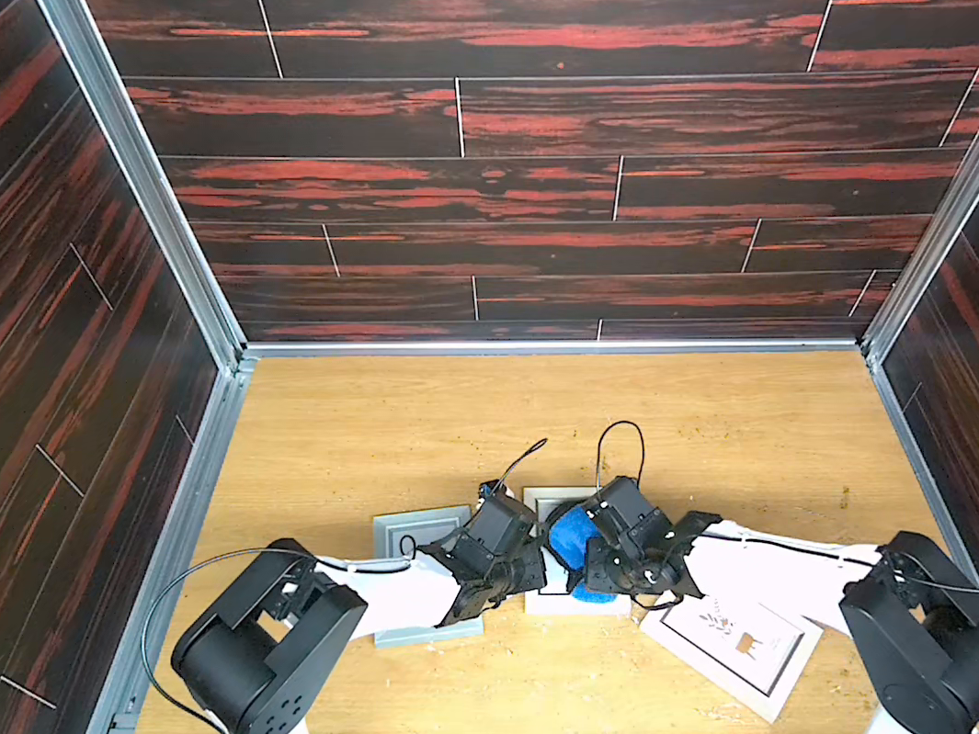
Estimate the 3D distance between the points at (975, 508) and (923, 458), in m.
0.151
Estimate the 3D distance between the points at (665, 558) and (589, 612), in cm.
28.1
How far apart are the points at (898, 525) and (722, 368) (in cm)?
38.0
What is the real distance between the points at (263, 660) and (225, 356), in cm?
88.9
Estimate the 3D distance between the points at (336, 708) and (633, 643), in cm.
38.8
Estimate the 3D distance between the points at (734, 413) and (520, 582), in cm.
51.0
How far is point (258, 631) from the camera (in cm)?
50.3
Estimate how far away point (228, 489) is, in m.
1.053
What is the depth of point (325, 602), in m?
0.490
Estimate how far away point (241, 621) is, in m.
0.489
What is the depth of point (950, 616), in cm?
50.4
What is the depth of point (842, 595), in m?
0.493
